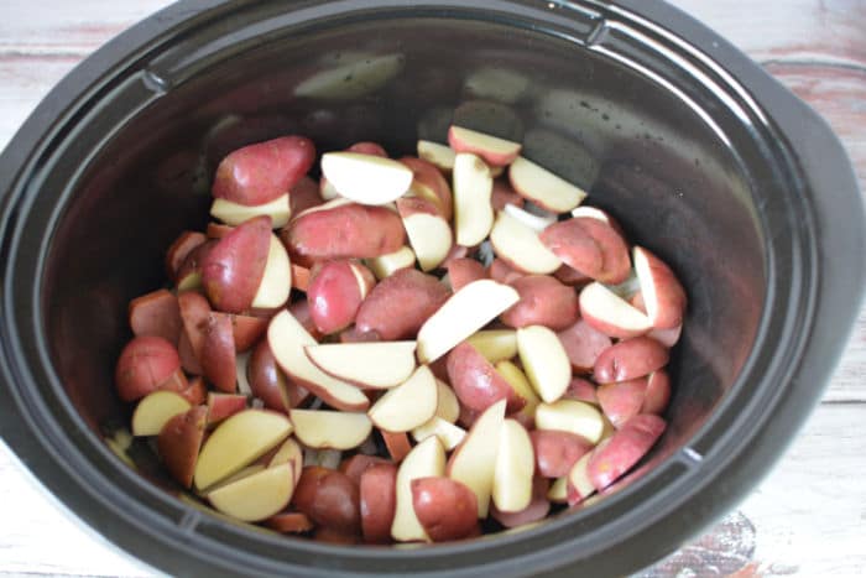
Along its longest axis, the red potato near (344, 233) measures 5.4 cm.
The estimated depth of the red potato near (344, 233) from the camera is 62.4 cm.
